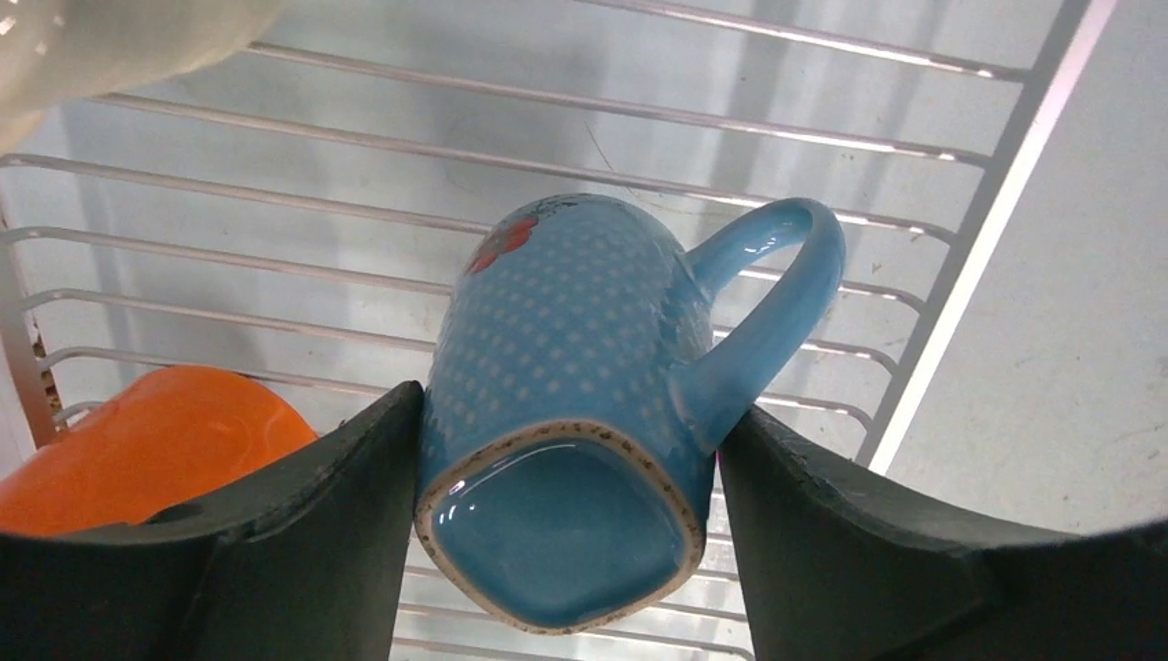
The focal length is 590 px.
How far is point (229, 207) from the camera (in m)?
0.236
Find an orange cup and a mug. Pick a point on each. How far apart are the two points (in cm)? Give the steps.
Orange cup: at (196, 426), depth ≈ 19.4 cm
Mug: at (586, 395), depth ≈ 10.6 cm
Gap across the image ≈ 13.1 cm
Depth gap = 19.4 − 10.6 = 8.8 cm
Total distance = √(gap across the image² + depth gap²) = √(13.1² + 8.8²) = 15.8 cm
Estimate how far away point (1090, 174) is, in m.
0.225
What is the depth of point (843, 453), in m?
0.286
